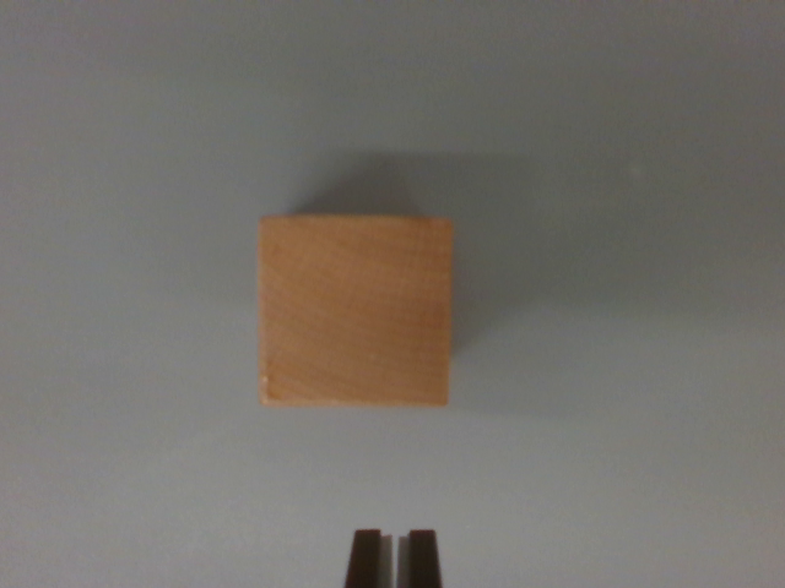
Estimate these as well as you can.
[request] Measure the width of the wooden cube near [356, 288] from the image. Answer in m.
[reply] 0.043 m
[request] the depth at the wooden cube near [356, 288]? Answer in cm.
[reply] 16.7 cm
